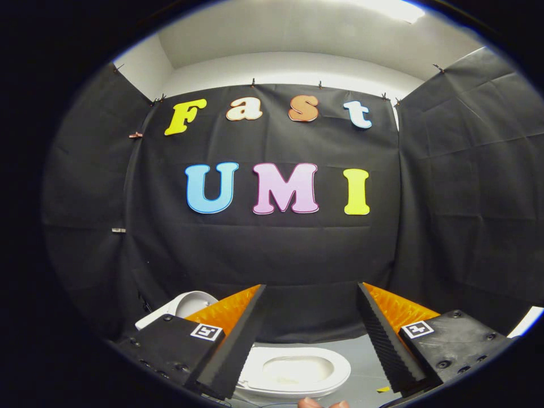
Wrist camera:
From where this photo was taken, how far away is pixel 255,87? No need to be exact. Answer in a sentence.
Pixel 255,87 is at a depth of 114 cm.
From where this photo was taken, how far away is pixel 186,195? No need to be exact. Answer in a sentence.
Pixel 186,195 is at a depth of 101 cm.
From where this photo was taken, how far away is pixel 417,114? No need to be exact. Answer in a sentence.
Pixel 417,114 is at a depth of 79 cm.
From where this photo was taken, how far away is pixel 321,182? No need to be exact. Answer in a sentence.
Pixel 321,182 is at a depth of 98 cm.
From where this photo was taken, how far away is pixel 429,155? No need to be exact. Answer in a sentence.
Pixel 429,155 is at a depth of 72 cm.
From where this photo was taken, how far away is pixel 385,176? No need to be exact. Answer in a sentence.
Pixel 385,176 is at a depth of 96 cm.
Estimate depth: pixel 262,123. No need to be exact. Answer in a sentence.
The distance between the lens and pixel 262,123 is 107 cm.
